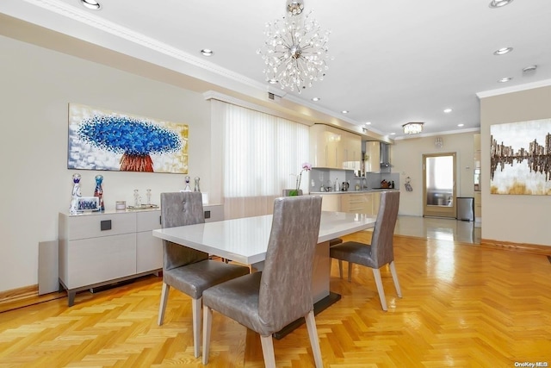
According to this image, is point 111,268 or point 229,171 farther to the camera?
point 229,171

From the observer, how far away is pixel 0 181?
2.37m

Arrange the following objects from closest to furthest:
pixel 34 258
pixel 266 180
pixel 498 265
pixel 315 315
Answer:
1. pixel 315 315
2. pixel 34 258
3. pixel 498 265
4. pixel 266 180

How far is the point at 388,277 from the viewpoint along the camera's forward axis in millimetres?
3033

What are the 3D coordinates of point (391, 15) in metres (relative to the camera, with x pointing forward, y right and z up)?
(2.42, 1.06, 1.54)

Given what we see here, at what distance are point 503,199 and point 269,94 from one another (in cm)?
417

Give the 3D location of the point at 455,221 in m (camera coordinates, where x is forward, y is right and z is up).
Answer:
(7.13, 4.87, -1.03)

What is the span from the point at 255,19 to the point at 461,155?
751 cm

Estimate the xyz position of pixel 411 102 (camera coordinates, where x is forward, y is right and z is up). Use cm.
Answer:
(500, 259, 155)

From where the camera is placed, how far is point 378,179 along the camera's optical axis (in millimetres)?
9008

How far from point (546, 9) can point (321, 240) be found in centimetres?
290

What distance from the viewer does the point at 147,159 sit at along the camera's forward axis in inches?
131

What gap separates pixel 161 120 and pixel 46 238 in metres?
1.78

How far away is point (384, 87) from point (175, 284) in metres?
4.12

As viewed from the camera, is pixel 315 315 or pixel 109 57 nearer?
pixel 315 315

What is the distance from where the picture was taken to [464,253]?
396 centimetres

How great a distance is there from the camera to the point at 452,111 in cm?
562

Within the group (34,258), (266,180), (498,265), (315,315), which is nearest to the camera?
(315,315)

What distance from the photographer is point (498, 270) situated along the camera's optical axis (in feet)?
10.6

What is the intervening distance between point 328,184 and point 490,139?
331 cm

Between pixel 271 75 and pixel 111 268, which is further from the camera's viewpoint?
pixel 271 75

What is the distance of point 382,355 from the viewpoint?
65.0 inches

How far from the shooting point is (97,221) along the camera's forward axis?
2510 mm
